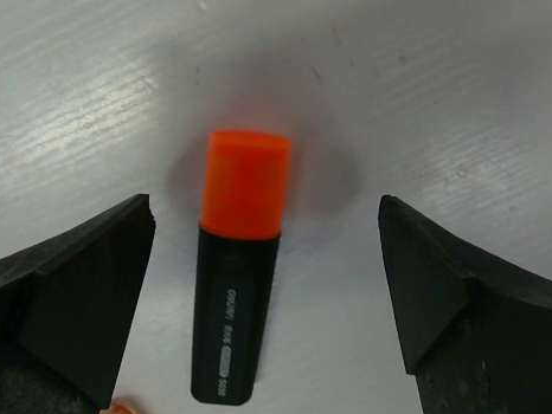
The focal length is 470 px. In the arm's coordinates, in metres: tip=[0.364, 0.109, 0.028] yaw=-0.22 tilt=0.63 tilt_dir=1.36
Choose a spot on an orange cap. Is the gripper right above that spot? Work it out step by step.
Orange cap: at (250, 162)
Where the gripper would land: (264, 207)
Error right in the image ≈ -0.004 m
Error up in the image ≈ 0.015 m
Image right, in the arm's axes = (cos(yaw), sin(yaw)) = (cos(-0.22), sin(-0.22)) = (0.976, -0.218)
Image up, in the arm's axes = (-sin(yaw), cos(yaw)) = (0.218, 0.976)
Move = error right × image right + error up × image up = -0.004 × (0.976, -0.218) + 0.015 × (0.218, 0.976) = (-0.001, 0.016) m
Goal = tip + move = (0.364, 0.109) + (-0.001, 0.016) = (0.363, 0.125) m
Distance to move = √((-0.001)² + 0.016²) = 0.016 m
Lined up (within 0.02 m)? 0.016 < 0.02, so yes
